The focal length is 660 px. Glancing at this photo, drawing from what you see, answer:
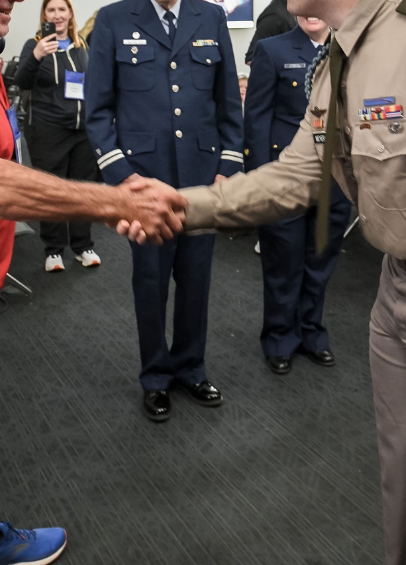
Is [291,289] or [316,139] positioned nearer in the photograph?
[316,139]

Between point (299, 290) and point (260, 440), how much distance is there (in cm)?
77

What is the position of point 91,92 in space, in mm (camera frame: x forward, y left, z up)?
(2513, 435, 741)

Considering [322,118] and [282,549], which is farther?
[282,549]

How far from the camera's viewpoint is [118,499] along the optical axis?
2.25 m

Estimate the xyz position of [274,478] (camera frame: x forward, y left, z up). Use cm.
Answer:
(235, -24, -66)

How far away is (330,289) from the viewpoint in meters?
4.01

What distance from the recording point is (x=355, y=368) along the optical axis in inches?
122

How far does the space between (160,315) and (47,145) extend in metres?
2.09

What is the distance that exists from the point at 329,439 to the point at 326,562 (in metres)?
0.63

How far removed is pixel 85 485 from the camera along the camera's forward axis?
2.32 metres

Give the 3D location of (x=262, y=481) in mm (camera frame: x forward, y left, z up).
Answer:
(2336, -198, -667)

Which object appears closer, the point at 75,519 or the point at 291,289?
the point at 75,519

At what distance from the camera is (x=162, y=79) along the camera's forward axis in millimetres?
2523

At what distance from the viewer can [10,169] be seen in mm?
1278

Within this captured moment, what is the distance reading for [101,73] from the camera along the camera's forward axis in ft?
8.17

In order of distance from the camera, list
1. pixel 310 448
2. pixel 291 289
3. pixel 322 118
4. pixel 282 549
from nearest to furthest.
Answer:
pixel 322 118 < pixel 282 549 < pixel 310 448 < pixel 291 289

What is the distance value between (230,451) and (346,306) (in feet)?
5.04

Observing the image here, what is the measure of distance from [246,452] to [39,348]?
4.26 ft

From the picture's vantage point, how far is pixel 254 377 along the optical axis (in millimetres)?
3007

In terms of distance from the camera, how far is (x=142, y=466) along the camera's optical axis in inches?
95.1

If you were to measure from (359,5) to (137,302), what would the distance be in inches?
66.5

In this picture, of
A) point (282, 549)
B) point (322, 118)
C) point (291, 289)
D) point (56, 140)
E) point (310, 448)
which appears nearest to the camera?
point (322, 118)
